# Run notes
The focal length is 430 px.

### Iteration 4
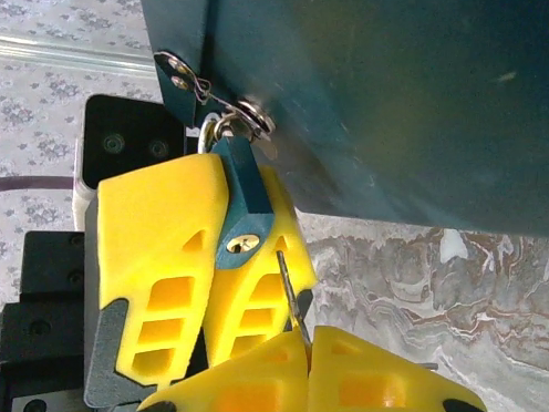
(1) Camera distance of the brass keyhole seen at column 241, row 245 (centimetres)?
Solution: 10.5 cm

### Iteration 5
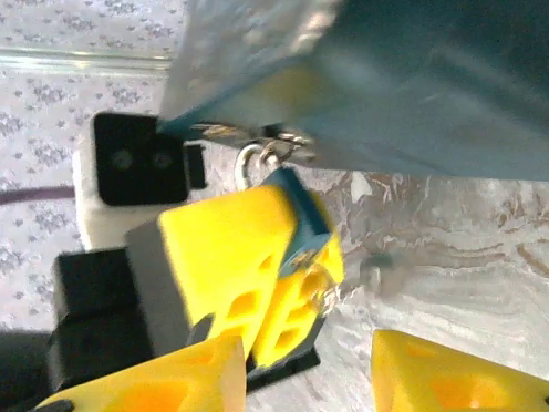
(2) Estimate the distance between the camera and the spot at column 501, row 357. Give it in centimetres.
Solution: 15.4 cm
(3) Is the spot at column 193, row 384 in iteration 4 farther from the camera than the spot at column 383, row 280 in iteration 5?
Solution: No

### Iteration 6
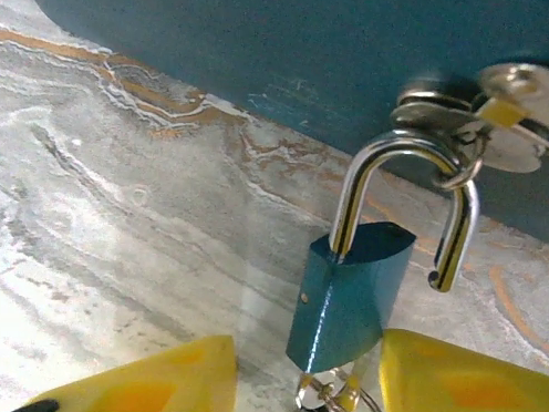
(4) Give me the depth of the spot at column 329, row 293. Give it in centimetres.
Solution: 8.1 cm
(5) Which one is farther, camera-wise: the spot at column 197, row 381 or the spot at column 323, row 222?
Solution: The spot at column 323, row 222
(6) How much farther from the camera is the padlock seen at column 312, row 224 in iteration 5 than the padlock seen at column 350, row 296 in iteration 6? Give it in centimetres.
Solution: 3.6 cm

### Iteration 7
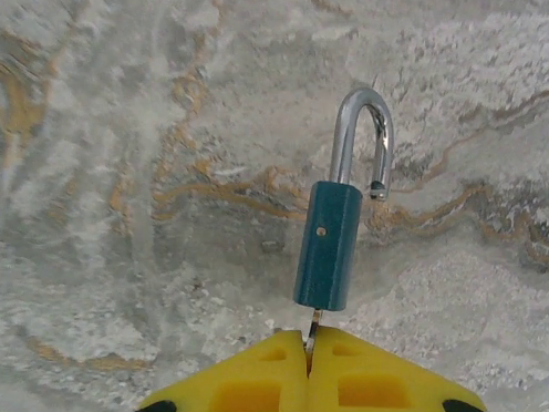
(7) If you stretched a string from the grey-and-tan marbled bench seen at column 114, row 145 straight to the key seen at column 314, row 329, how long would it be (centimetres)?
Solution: 8.4 cm
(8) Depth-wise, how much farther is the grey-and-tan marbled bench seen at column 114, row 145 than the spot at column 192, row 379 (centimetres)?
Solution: 6.0 cm
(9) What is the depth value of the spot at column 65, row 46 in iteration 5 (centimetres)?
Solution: 77.9 cm
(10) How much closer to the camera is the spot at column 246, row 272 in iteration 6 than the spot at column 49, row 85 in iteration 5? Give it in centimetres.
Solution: 69.0 cm
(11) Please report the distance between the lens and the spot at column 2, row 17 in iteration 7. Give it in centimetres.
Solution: 12.9 cm
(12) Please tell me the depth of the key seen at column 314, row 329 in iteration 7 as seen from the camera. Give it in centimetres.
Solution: 9.0 cm
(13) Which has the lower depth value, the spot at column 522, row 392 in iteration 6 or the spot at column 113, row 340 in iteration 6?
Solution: The spot at column 522, row 392 in iteration 6
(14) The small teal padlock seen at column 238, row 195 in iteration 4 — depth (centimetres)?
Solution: 9.8 cm
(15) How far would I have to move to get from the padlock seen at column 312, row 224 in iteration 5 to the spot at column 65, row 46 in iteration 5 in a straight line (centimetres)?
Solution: 81.5 cm
